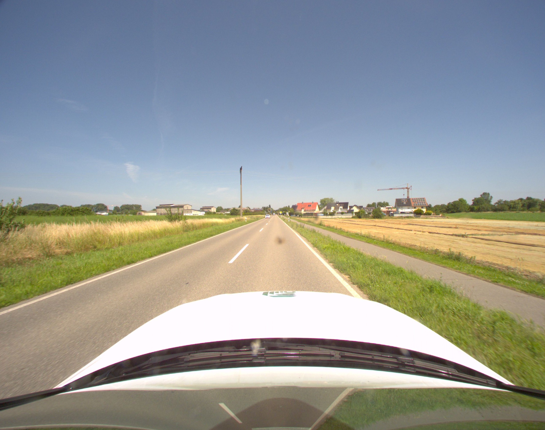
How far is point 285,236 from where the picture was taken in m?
13.9

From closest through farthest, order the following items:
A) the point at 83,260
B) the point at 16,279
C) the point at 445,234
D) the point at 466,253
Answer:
the point at 16,279, the point at 83,260, the point at 466,253, the point at 445,234

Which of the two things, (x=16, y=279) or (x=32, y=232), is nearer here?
(x=16, y=279)

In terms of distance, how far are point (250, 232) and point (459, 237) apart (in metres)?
18.2

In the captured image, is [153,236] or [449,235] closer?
[153,236]

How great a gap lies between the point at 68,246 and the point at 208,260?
6667mm

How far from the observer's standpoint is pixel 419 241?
15.6 metres

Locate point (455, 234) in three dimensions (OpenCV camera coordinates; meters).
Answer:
(18.93, 2.16, 21.48)

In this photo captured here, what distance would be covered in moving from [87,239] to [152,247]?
283cm

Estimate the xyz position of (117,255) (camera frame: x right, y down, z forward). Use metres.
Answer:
(-6.06, 1.57, 7.78)

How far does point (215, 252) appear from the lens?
823cm

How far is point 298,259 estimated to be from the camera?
22.7 ft

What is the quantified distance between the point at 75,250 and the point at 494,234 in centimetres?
3322

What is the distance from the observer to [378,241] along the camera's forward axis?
574 inches

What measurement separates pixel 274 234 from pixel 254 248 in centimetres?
665

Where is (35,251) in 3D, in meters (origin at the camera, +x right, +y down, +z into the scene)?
(-8.55, 1.32, 7.24)

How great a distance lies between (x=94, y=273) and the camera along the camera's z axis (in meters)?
5.54

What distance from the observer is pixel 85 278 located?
5.17 meters

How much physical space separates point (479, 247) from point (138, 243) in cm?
2038

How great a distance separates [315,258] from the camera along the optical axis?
6.99 metres

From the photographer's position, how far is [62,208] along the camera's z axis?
38126 millimetres

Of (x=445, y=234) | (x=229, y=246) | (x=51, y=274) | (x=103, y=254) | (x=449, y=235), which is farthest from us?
(x=445, y=234)

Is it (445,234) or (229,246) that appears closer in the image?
(229,246)
